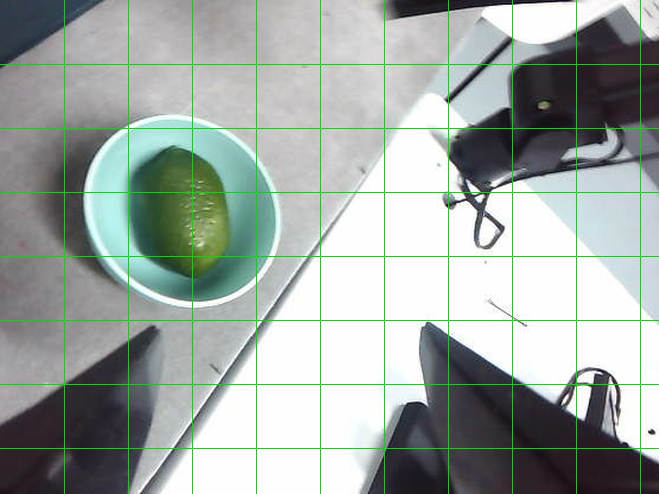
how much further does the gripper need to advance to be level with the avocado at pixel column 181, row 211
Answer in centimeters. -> about 20.0 cm
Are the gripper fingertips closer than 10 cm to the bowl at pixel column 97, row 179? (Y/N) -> N
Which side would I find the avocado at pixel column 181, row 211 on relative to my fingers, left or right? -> left
